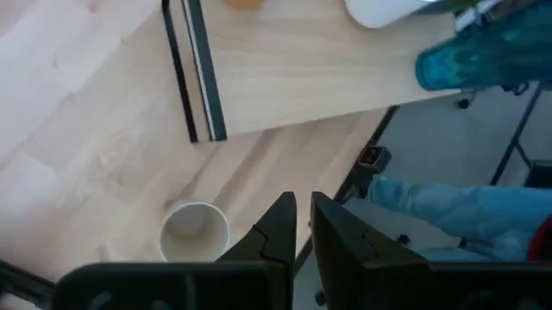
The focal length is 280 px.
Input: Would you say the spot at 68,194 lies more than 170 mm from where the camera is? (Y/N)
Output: Y.
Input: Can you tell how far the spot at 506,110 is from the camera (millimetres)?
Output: Estimated at 2093 mm.
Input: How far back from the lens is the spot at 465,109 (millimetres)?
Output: 1906 mm or so.
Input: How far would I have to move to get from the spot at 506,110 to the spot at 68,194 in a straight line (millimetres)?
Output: Best guess: 2681 mm.
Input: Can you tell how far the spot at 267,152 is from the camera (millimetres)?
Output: It's about 469 mm away.
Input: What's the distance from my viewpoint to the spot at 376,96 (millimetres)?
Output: That's 372 mm.
